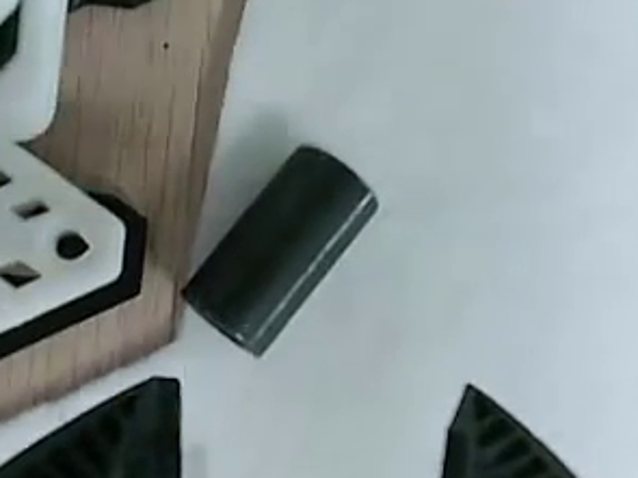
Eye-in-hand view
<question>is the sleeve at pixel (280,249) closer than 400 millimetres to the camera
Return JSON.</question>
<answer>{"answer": true}</answer>
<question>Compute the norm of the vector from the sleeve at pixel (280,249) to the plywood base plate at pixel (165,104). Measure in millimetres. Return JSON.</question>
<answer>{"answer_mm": 37}</answer>
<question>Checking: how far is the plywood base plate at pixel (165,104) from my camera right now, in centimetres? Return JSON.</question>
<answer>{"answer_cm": 17.6}</answer>
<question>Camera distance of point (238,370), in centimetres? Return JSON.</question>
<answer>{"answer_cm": 17.5}</answer>
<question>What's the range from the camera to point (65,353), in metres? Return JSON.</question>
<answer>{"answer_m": 0.168}</answer>
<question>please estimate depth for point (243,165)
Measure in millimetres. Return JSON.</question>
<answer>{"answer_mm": 178}</answer>
